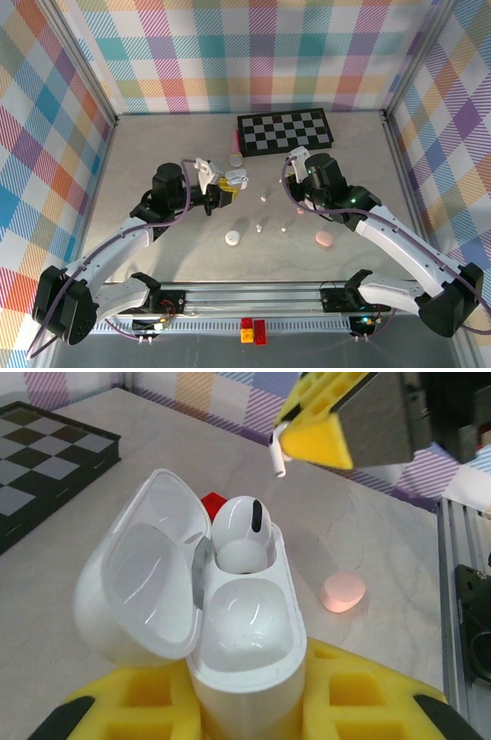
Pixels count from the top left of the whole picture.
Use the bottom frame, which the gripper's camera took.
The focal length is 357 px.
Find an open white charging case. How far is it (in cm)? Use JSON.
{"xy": [247, 615], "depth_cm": 6.5}
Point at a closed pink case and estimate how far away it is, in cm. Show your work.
Location: (343, 591)
Edge pixels: (333, 574), (350, 607)
Apparent size = sqrt((350 - 333)**2 + (607 - 574)**2) = 37 px
True size ~ 4.4 cm
Distance from the camera = focal length * true size / apparent size = 357 * 4.4 / 37 = 42.5 cm
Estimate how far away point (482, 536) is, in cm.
62.4
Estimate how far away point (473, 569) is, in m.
0.529
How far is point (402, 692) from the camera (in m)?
0.061
